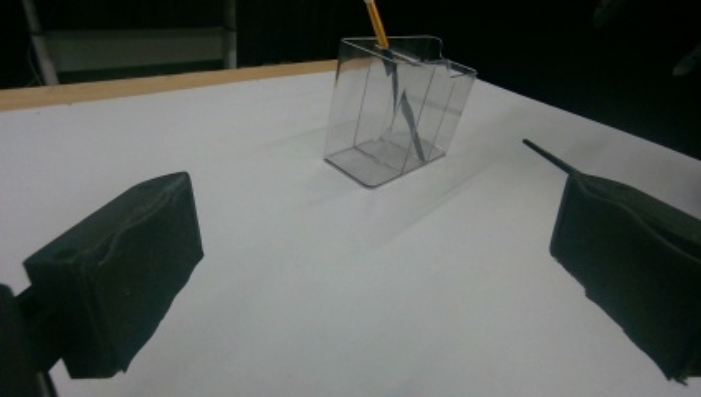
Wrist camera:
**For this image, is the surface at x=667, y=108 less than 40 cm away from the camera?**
Nope

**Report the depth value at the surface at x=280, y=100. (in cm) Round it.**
42 cm

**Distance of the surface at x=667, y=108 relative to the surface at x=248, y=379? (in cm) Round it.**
75 cm

